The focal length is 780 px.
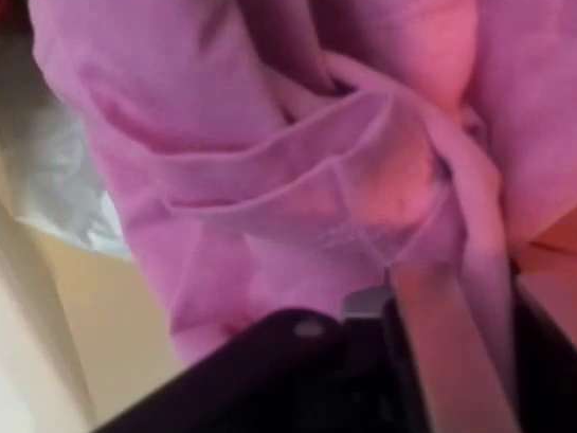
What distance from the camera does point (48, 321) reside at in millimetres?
386

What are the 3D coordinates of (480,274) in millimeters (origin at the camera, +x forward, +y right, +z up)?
(136, 33, -10)

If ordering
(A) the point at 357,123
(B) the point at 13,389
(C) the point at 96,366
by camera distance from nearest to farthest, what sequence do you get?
(A) the point at 357,123 < (B) the point at 13,389 < (C) the point at 96,366

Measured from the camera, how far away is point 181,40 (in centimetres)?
13.2

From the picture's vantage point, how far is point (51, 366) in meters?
0.382

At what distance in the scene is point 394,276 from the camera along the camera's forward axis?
132mm

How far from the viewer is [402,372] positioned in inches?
4.12

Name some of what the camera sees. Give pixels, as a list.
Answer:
- pink cloth (355,103)

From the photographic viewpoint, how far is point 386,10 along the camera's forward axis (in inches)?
5.63

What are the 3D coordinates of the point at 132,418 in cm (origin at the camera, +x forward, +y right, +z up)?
(9.6, -1.9, -2.4)

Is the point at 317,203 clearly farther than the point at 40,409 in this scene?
No

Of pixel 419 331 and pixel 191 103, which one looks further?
pixel 191 103

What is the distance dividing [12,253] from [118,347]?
18.2 centimetres

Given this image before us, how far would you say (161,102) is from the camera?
5.44 inches

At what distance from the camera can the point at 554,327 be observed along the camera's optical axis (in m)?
0.123

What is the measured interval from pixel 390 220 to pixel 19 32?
1.061 ft

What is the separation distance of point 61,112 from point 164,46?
27.1 centimetres

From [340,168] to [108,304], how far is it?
0.410 m
